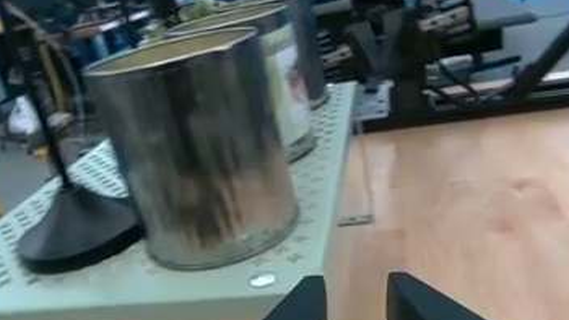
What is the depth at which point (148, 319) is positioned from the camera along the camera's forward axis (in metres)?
0.213

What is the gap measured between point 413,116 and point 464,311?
68.5 centimetres

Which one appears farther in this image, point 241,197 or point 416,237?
point 416,237

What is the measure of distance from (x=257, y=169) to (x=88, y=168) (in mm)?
223

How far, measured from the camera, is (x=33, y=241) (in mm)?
260

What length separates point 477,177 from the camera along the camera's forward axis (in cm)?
56.0

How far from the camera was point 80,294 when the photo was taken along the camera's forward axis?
8.94 inches

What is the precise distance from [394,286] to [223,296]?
12.0 centimetres

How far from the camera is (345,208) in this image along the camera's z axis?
1.818ft

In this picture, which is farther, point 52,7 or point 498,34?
point 52,7

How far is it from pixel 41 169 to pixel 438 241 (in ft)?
12.275

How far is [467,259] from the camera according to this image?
426 millimetres

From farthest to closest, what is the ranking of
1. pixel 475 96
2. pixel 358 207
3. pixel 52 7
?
pixel 52 7 > pixel 475 96 > pixel 358 207

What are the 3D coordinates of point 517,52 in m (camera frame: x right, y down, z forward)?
(0.460, -0.210, 1.036)

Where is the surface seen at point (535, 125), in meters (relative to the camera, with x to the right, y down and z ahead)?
(0.320, -0.043, 0.663)

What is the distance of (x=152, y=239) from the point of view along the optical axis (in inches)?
9.20

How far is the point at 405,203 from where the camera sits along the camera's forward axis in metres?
0.538

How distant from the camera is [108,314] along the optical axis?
8.51 inches

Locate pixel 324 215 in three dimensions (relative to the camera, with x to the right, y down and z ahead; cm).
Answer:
(1.9, 2.7, 25.3)

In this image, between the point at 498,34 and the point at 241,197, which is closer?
the point at 241,197

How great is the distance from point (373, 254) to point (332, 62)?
0.780 ft

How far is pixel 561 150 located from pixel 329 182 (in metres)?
0.409

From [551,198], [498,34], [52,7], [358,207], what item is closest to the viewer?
[551,198]
